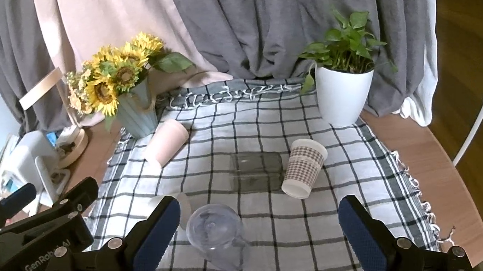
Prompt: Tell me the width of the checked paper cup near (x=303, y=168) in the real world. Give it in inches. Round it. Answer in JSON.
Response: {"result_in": 2}

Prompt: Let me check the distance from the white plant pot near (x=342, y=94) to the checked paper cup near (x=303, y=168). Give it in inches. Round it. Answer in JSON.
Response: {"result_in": 8}

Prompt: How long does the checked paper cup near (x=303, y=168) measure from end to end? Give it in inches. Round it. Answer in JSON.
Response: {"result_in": 4}

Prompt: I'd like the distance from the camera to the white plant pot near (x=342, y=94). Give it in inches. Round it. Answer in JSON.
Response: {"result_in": 18}

